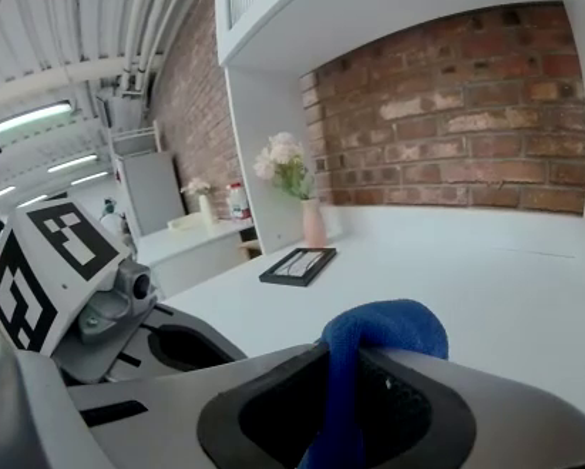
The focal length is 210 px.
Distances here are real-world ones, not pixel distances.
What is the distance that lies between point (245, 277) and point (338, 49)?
595 millimetres

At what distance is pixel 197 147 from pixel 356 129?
1.48 meters

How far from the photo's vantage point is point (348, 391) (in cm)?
8.8

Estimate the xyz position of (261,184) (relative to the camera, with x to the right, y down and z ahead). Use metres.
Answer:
(-0.082, -0.128, 0.558)

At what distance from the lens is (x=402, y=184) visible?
522mm

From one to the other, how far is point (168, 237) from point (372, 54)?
1.51m

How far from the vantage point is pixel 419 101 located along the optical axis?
16.24 inches

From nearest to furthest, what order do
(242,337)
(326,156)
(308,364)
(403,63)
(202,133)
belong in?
(308,364), (242,337), (403,63), (326,156), (202,133)

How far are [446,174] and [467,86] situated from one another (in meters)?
0.21

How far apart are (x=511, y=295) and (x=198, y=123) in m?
1.88

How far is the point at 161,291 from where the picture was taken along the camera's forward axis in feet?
3.12

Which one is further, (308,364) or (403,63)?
(403,63)

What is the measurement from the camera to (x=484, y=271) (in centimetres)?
26.4

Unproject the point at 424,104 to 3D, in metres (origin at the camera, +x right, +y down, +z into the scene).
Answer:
(0.300, -0.318, 0.405)

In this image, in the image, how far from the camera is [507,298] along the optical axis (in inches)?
7.60

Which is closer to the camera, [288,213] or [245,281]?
[245,281]

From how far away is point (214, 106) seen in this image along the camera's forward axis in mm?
1236

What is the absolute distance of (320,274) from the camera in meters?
0.41

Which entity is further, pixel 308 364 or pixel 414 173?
pixel 414 173

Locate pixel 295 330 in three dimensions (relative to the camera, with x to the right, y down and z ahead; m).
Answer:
(0.001, 0.127, 0.276)

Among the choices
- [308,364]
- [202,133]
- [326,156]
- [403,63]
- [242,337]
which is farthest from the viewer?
[202,133]

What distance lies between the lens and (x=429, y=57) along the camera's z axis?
35.3cm

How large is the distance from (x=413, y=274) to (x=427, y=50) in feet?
1.70
